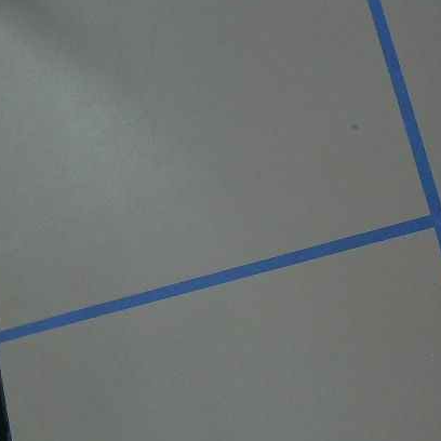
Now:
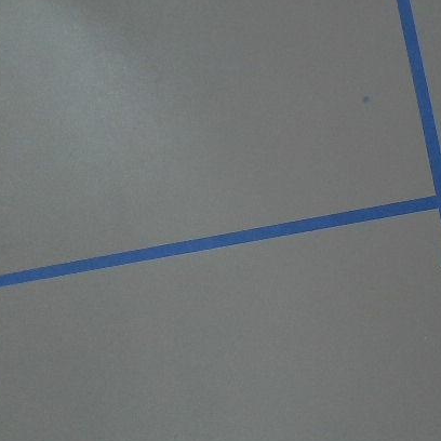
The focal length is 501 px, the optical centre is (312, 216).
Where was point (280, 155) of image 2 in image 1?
[276, 187]
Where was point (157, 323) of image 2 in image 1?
[170, 362]
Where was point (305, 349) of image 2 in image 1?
[316, 376]
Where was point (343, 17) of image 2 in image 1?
[325, 50]
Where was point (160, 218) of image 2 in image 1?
[165, 259]
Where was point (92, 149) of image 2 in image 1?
[94, 197]
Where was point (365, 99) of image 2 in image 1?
[354, 127]
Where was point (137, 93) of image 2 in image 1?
[134, 139]
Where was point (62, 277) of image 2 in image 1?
[75, 323]
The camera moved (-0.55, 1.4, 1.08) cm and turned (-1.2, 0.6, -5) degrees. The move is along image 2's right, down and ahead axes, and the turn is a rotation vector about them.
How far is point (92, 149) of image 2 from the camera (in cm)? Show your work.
Match in image 1: (94, 197)
Lens distortion: small
With the camera's turn undone = (94, 197) rotated by (1.2, -0.6, 5) degrees = (90, 167)
Parallax in y = 167 - 149 = 18 px
Pixels from centre = 167 - 216 = -49 px
Depth = (focal length * move down - pixels from centre * move ahead) / parallax = (501 * 1.4 - (-49) * 1.08) / 18 = (701.4 - (-52.92)) / 18 = 754.32 / 18 = 41.9 cm
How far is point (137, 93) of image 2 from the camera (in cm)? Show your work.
Match in image 1: (134, 139)
Lens distortion: small
With the camera's turn undone = (134, 139) rotated by (1.2, -0.6, 5) degrees = (135, 112)
Parallax in y = 112 - 93 = 19 px
Pixels from centre = 112 - 216 = -104 px
Depth = (focal length * move down - pixels from centre * move ahead) / parallax = (501 * 1.4 - (-104) * 1.08) / 19 = (701.4 - (-112.32)) / 19 = 813.72 / 19 = 42.8 cm
